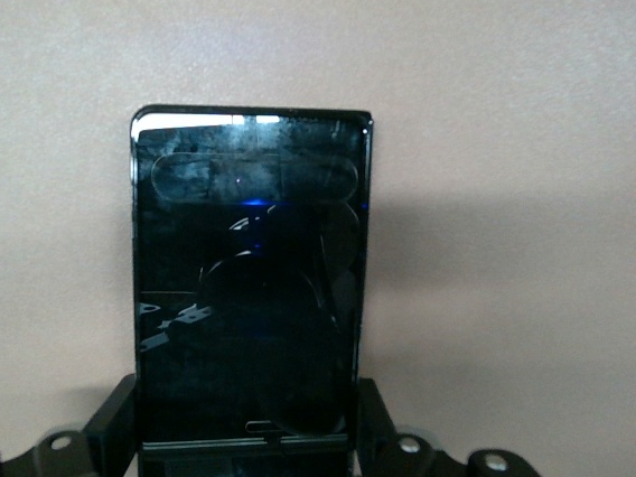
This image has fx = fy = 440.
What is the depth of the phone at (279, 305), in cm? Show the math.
Actual span ≈ 7.1 cm
Edge pixels: (136, 305), (362, 305)
Span in pixels = 362 − 136 = 226 px
Distance = focal length × actual span / span in pixels = 440 × 7.1 / 226 = 13.8 cm
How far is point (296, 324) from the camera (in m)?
0.138
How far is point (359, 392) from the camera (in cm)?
13.9
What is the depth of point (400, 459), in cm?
10.5
